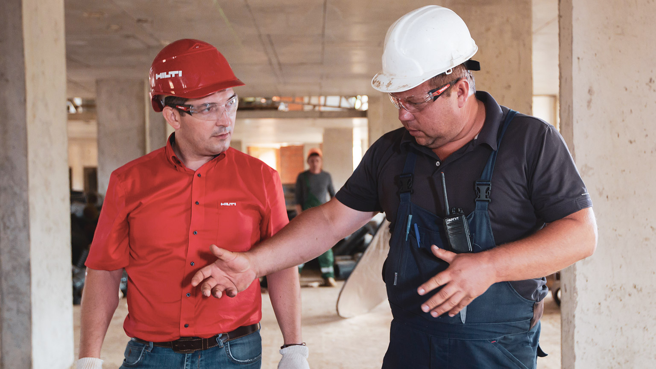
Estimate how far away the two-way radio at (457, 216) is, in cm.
156.6
